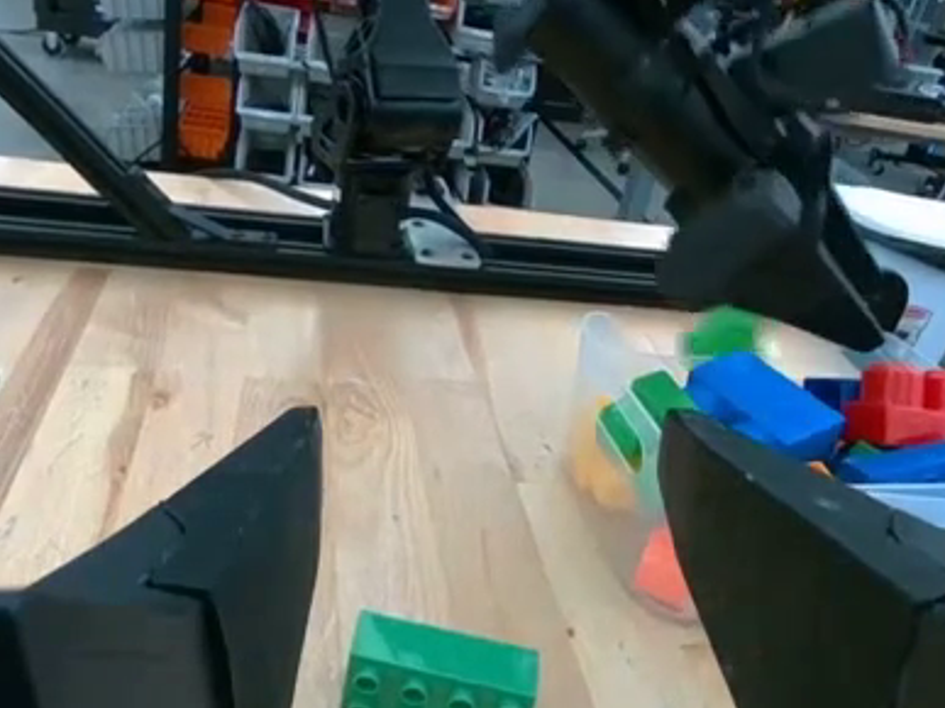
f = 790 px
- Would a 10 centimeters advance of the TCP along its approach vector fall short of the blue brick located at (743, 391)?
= Yes
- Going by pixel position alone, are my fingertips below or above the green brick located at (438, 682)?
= Above
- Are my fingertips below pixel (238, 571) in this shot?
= No
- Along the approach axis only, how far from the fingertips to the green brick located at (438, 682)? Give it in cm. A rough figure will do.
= 11
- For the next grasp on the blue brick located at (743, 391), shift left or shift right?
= right
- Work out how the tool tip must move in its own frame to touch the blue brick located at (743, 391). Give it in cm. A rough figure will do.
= right 12, down 10 and forward 21
